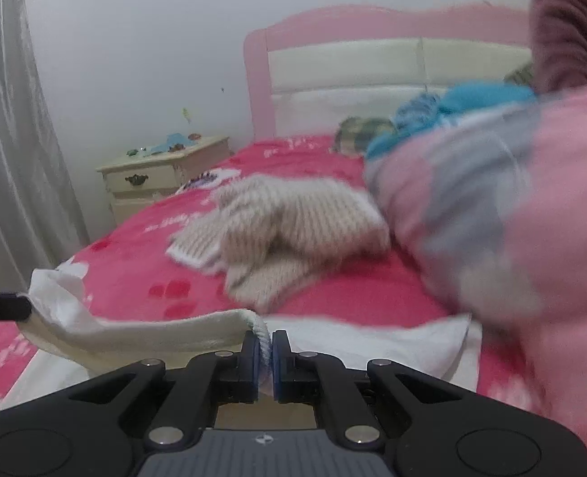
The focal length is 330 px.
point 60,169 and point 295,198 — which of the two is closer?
point 295,198

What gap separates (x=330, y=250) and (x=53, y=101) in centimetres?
156.8

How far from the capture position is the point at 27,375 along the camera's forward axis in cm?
32.6

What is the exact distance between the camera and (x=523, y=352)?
0.269 meters

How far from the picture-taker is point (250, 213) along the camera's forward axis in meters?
0.446

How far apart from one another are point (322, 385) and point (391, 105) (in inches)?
49.17

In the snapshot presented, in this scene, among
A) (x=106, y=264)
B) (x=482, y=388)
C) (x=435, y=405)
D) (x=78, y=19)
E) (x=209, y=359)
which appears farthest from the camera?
(x=78, y=19)

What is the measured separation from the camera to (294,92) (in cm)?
128.3

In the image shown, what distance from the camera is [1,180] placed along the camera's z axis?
0.975 m

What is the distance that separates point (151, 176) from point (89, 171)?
1.388 ft

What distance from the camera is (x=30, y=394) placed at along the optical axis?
29.6cm

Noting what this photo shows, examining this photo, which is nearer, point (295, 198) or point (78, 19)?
point (295, 198)

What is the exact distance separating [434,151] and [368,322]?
22.2cm

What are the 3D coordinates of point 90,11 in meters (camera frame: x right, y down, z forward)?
(-0.959, -1.150, 1.146)

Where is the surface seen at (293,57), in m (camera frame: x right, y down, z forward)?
(0.011, -0.737, 1.232)

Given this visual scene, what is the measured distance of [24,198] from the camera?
3.582ft

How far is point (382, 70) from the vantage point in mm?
1115

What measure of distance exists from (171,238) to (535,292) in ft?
1.980

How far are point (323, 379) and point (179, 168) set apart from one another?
52.36 inches

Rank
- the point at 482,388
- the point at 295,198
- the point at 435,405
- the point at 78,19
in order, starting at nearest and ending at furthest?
1. the point at 435,405
2. the point at 482,388
3. the point at 295,198
4. the point at 78,19

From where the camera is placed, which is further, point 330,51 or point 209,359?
point 330,51

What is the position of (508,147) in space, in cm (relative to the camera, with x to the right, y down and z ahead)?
(20.7, -8.9, 26.6)

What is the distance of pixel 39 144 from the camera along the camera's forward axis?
117.0 centimetres
